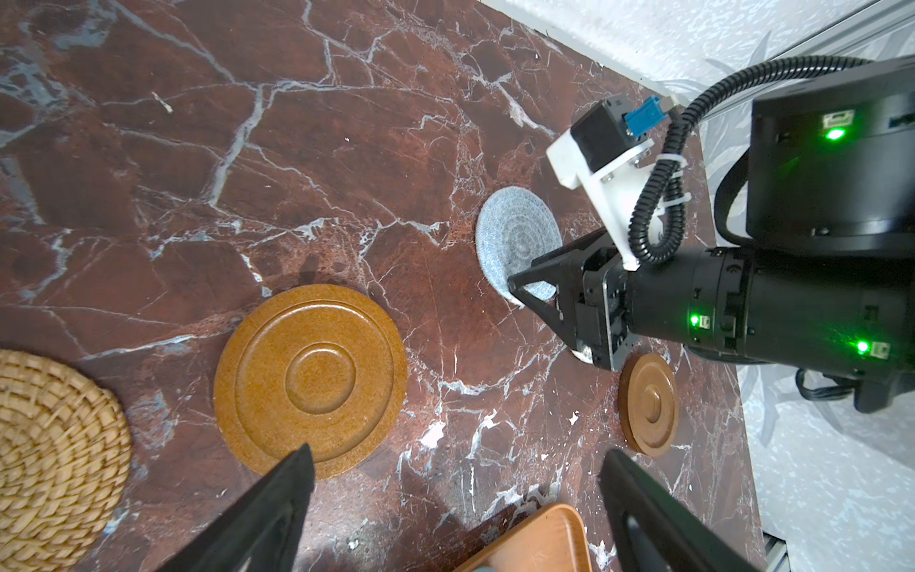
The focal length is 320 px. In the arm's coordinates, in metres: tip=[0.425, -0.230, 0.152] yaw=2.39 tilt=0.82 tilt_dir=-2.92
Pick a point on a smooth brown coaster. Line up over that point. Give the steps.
Smooth brown coaster: pixel (310, 384)
Where the gripper would land: (344, 405)
Error right in the image ≈ -0.021 m
Error up in the image ≈ 0.012 m
Image right, in the arm's axes = (cos(yaw), sin(yaw)) = (cos(2.39), sin(2.39)) = (-0.731, 0.683)
Image up, in the arm's axes = (-sin(yaw), cos(yaw)) = (-0.683, -0.731)
Move = error right × image right + error up × image up = -0.021 × (-0.731, 0.683) + 0.012 × (-0.683, -0.731) = (0.007, -0.023) m
Goal = tip + move = (0.425, -0.230) + (0.007, -0.023) = (0.432, -0.253) m
Length of the move = √(0.007² + (-0.023)²) = 0.024 m
Already lined up (within 0.02 m)? 0.024 ≥ 0.02, so no
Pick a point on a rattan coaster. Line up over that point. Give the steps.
Rattan coaster: pixel (90, 449)
Where the gripper would land: (344, 405)
Error right in the image ≈ -0.112 m
Error up in the image ≈ -0.010 m
Image right, in the arm's axes = (cos(yaw), sin(yaw)) = (cos(2.39), sin(2.39)) = (-0.731, 0.683)
Image up, in the arm's axes = (-sin(yaw), cos(yaw)) = (-0.683, -0.731)
Move = error right × image right + error up × image up = -0.112 × (-0.731, 0.683) + (-0.010) × (-0.683, -0.731) = (0.089, -0.069) m
Goal = tip + move = (0.425, -0.230) + (0.089, -0.069) = (0.514, -0.299) m
Length of the move = √(0.089² + (-0.069)²) = 0.113 m
Already lined up (within 0.02 m)? 0.113 ≥ 0.02, so no
